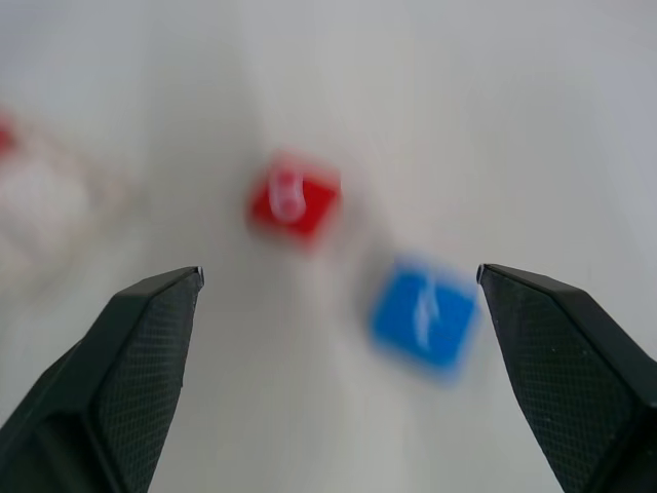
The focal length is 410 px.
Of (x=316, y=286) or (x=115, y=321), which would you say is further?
(x=316, y=286)

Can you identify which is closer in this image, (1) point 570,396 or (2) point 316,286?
(1) point 570,396

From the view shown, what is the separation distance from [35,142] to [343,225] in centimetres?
14.9

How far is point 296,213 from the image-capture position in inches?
6.41

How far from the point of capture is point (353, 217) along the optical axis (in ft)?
0.55

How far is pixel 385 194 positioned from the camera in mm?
169

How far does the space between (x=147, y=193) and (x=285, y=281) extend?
0.240 ft

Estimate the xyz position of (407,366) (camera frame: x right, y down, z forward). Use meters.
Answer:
(0.028, 0.041, 0.137)

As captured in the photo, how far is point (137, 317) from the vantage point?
0.225 ft

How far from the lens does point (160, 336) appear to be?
0.08 m

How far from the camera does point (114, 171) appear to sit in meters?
0.18

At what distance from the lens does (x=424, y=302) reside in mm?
143

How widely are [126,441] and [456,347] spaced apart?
0.10 m

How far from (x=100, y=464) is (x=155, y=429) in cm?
1.7

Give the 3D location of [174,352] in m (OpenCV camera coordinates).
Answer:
(-0.031, 0.022, 0.085)

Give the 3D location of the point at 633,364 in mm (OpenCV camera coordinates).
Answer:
(47, 18, 60)

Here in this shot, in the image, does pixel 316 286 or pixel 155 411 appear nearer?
pixel 155 411

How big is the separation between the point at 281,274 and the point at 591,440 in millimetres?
114

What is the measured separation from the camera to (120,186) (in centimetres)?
17.6

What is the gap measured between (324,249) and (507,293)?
85mm

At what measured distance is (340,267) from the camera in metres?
0.16
